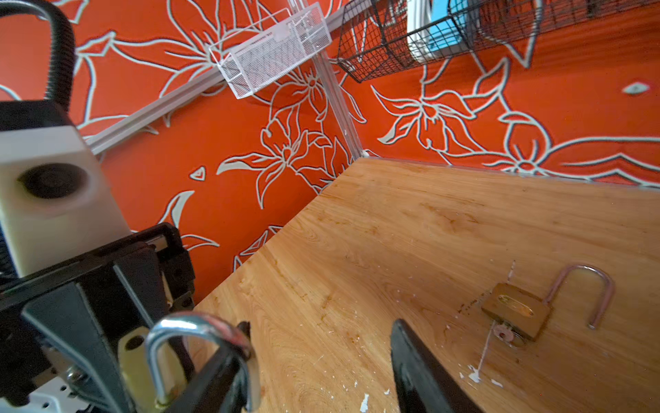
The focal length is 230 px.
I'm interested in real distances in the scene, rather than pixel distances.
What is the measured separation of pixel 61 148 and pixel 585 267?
51.4 cm

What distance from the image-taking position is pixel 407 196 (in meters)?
0.570

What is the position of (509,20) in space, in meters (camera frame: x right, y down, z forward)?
(0.292, -0.259, 0.358)

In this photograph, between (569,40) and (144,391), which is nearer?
(144,391)

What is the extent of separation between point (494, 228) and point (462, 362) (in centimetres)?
22.1

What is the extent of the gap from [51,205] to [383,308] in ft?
1.311

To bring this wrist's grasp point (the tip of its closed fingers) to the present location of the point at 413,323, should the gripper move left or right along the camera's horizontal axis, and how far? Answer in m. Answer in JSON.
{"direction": "right", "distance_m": 0.140}

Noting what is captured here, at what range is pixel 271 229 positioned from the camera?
0.774 m

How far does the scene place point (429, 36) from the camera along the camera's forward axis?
0.322 metres

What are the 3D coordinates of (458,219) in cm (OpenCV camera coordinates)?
(26.8, 3.7, 45.3)

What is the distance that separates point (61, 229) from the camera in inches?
4.93

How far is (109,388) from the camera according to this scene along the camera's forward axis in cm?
9.8

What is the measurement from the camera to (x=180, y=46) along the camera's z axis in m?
0.553

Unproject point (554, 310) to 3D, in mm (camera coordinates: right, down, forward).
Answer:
(290, 130, 288)

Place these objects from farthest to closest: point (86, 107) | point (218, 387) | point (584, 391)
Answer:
point (86, 107) → point (584, 391) → point (218, 387)

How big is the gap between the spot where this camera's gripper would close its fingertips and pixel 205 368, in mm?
42

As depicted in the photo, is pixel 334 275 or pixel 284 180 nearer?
pixel 334 275

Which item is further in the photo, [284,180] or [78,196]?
[284,180]

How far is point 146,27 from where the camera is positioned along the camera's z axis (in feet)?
1.684

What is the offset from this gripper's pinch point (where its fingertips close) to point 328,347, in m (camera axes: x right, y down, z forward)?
(0.012, 0.179, 0.287)

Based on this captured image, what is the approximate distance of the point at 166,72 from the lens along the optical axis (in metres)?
0.547

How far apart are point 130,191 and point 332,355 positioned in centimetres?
57.1

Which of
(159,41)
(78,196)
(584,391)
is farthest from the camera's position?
(159,41)

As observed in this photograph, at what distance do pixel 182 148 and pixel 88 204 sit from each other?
1.776 feet

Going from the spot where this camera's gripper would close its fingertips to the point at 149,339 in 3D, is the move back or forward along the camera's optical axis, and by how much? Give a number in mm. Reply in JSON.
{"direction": "back", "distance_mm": 18}

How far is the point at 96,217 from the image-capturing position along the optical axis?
0.446 ft

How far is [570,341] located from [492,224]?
7.29 inches
